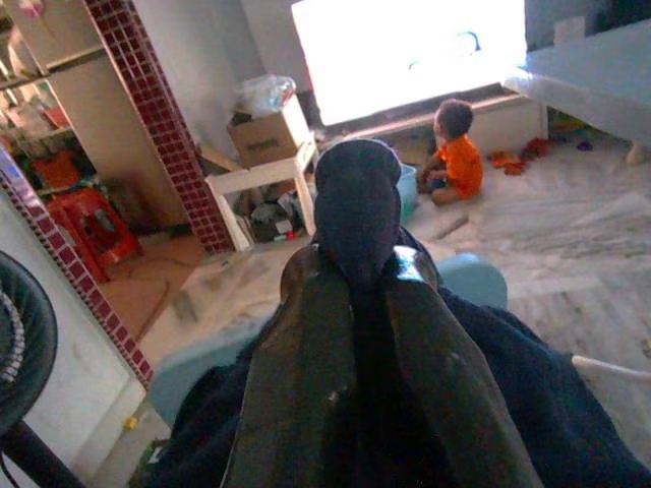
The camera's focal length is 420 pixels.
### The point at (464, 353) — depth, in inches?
2.4 inches

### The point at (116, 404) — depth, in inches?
47.3 inches

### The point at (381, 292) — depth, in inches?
2.9 inches

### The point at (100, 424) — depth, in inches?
44.8 inches

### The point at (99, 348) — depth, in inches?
46.8 inches

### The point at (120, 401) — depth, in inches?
47.9 inches

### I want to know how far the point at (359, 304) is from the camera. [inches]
3.0 inches

